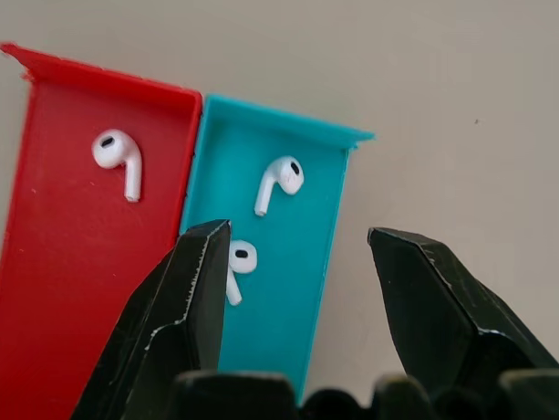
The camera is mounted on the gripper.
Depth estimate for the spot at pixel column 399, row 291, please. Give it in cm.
I'd say 8.5 cm.

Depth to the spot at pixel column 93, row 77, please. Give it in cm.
About 13.4 cm from the camera.

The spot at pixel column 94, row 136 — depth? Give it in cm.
That's 15.9 cm.

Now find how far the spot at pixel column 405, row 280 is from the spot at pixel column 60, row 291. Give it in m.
Looks like 0.150 m.

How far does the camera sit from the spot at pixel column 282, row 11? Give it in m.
It's about 0.177 m away.

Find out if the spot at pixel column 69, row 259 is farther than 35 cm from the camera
No.

